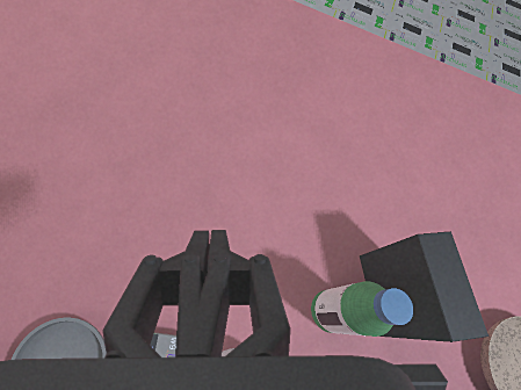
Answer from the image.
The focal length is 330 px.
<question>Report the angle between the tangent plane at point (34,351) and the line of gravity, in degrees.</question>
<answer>89°</answer>
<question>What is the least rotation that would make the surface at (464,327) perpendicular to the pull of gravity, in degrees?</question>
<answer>0°</answer>
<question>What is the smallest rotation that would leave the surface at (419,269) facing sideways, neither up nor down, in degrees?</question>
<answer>0°</answer>
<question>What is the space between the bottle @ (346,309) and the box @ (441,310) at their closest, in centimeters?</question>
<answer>3 cm</answer>
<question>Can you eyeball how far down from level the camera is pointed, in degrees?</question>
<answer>66°</answer>
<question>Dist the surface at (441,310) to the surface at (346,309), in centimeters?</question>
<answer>9 cm</answer>
